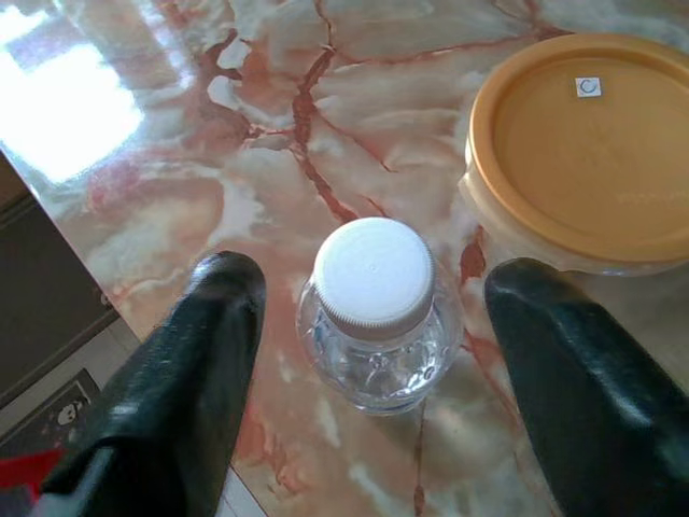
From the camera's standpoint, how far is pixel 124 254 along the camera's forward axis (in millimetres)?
265

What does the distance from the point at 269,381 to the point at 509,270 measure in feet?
0.538

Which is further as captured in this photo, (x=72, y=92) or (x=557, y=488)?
(x=72, y=92)

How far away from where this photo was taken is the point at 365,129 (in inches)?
11.24

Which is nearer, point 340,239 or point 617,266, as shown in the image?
point 340,239

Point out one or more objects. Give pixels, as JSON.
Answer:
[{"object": "small clear water bottle", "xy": [380, 318]}]

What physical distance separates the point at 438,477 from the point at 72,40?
412mm

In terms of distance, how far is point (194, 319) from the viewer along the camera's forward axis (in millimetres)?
75

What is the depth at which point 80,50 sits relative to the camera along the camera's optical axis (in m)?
0.342

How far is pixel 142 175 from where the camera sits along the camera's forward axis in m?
0.287

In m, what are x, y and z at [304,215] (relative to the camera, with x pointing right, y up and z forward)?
(-0.028, 0.026, 0.264)

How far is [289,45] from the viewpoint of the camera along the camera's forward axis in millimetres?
321

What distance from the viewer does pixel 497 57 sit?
0.300 meters

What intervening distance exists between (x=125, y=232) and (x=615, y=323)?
0.897 ft

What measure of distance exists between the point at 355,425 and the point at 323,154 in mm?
165

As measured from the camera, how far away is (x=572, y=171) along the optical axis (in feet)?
0.685

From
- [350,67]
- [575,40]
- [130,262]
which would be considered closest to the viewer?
[575,40]

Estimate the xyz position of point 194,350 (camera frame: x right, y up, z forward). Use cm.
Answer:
(-2.4, -1.4, 6.8)
